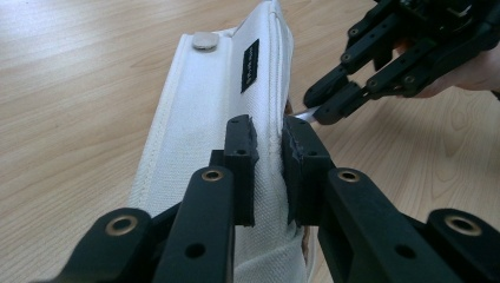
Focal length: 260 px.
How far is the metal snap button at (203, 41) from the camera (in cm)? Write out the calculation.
True size ≈ 2.4 cm
Opposite edges: (192, 41), (217, 41)
Apparent size = 217 - 192 = 25 px
Depth = focal length * true size / apparent size = 260 * 2.4 / 25 = 25.0 cm
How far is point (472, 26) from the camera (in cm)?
15.7
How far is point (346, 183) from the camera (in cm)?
7.3
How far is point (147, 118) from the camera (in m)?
0.213
